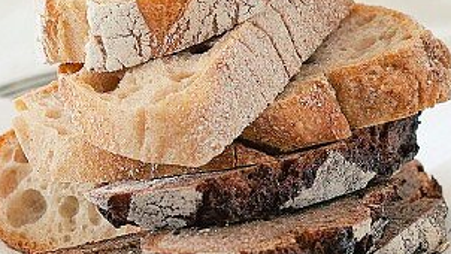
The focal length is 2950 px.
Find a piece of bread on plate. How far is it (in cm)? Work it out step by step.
Pixel: (260, 183)
Opposite edges: (102, 212), (414, 147)
Size in the image = √((414 - 102)² + (212 - 147)²) = 319 px
Actual size ≈ 9.9 cm
Distance = focal length · actual size / size in the image = 2950 · 9.9 / 319 = 91.6 cm
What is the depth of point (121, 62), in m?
0.961
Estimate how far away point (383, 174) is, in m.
0.943
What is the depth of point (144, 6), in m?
0.957
